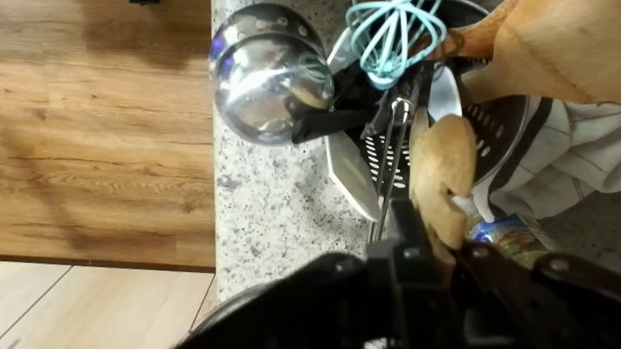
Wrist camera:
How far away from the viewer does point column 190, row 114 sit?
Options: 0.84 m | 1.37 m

1.37 m

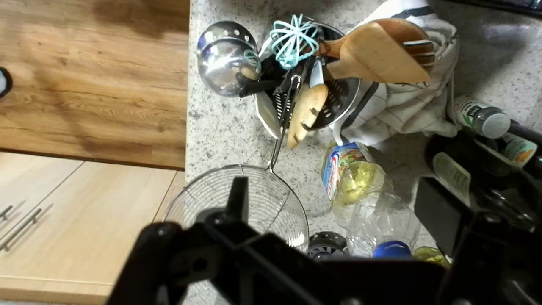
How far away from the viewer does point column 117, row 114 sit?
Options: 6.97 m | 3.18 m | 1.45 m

1.45 m

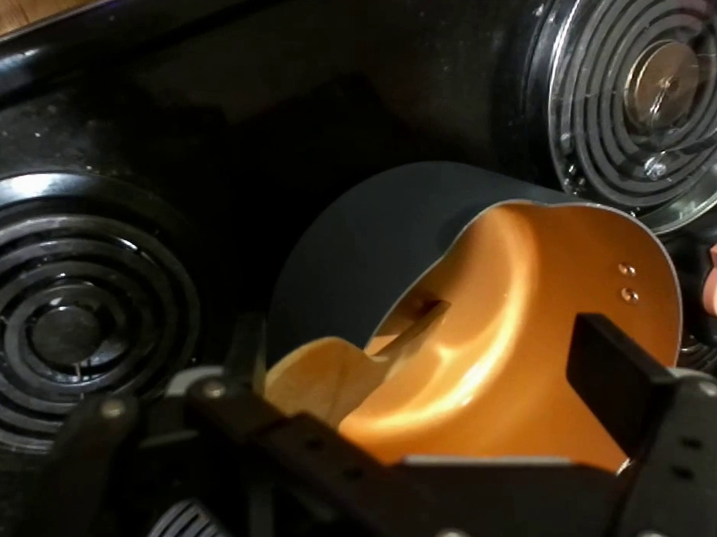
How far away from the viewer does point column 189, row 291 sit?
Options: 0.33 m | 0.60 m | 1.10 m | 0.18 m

0.33 m

